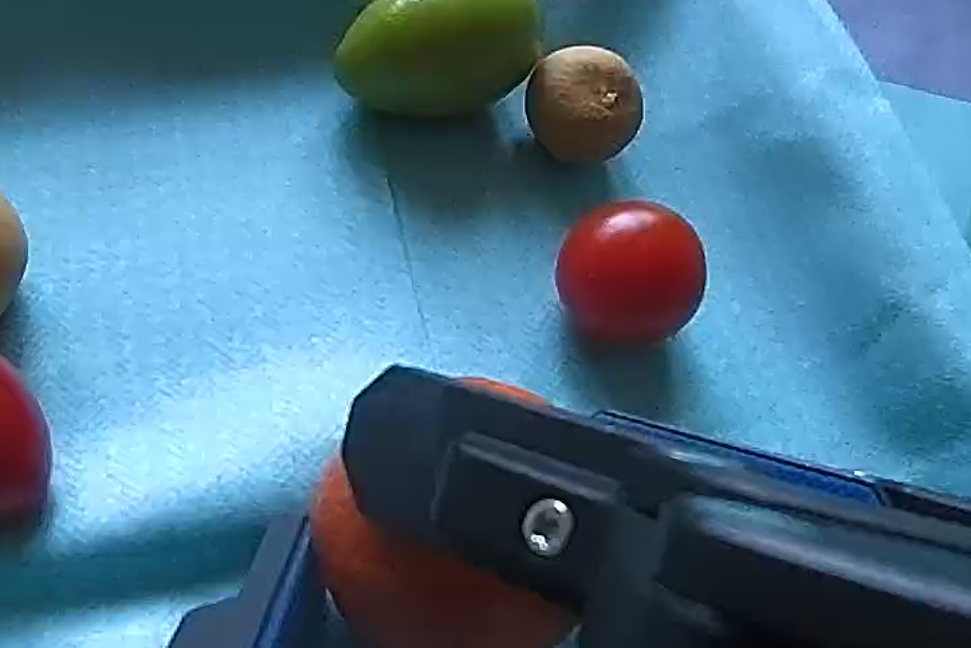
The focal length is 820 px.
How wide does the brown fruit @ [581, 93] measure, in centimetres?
around 2.6 centimetres
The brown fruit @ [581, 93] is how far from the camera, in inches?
around 6.6 inches
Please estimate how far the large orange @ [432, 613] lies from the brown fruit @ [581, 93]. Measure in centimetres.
around 11.4 centimetres
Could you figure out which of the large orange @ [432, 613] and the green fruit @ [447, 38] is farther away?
the green fruit
